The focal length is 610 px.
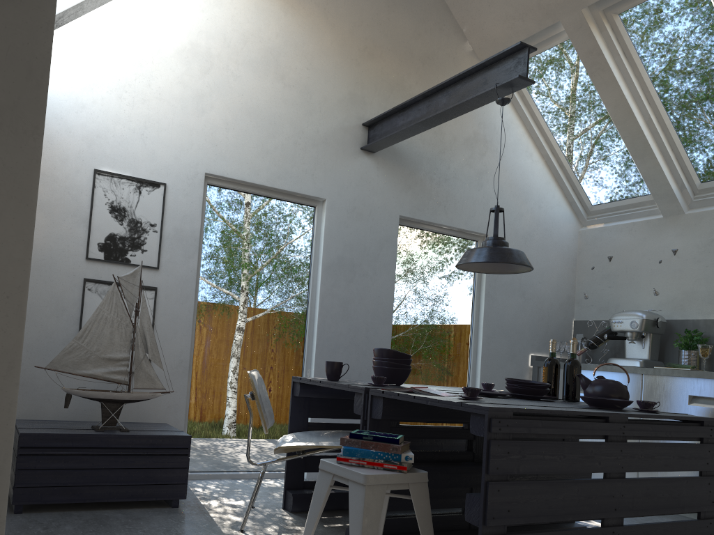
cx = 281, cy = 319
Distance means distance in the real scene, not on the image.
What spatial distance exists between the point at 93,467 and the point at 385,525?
5.07ft

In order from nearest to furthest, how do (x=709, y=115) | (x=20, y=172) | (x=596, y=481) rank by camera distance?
(x=20, y=172)
(x=596, y=481)
(x=709, y=115)

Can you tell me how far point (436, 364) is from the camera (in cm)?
522

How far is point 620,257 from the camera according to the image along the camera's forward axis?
5.53 meters

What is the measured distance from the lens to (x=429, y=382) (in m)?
5.19

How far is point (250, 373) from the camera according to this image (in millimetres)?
3190

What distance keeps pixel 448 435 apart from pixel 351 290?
5.99ft

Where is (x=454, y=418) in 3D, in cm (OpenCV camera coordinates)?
(86, 50, 306)

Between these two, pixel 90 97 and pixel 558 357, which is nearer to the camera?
pixel 90 97

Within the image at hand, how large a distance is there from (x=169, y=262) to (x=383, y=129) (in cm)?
196

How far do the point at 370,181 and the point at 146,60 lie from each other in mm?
1896

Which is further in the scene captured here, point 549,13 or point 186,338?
point 549,13

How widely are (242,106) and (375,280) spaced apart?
1656 mm

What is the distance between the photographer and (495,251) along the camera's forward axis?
337 centimetres

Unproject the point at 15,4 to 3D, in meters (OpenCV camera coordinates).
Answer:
(-0.88, -1.05, 2.04)

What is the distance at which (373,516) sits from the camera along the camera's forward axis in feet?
7.54

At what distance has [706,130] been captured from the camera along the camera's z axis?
4.65 meters

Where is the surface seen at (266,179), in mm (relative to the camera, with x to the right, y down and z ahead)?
(-103, -1021, 4438)

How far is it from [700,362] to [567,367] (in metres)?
2.07

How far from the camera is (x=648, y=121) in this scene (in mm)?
4820

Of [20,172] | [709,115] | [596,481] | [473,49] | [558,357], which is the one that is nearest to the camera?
[20,172]

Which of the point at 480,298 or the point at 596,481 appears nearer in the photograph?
the point at 596,481

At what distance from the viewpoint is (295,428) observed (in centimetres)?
366
